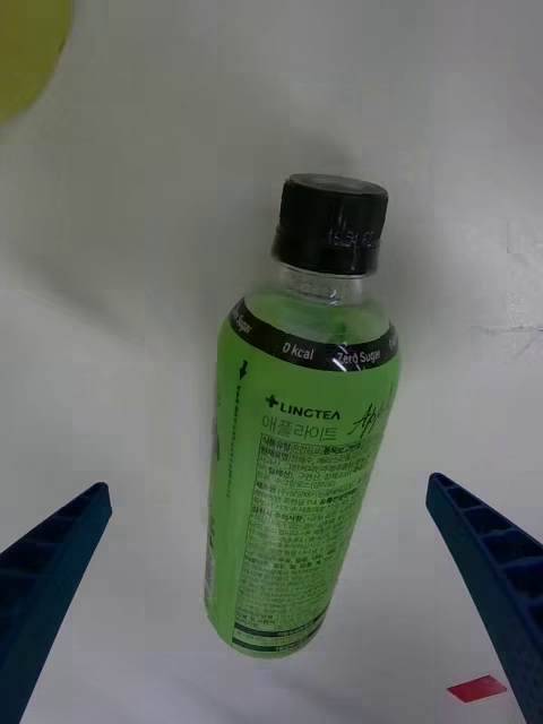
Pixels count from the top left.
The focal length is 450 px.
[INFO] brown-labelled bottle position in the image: can't see any brown-labelled bottle
[INFO] the surface at <134, 412> z distance from camera: 228 mm
[INFO] bottle position in the image: <301, 475>
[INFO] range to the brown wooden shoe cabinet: no brown wooden shoe cabinet in this image
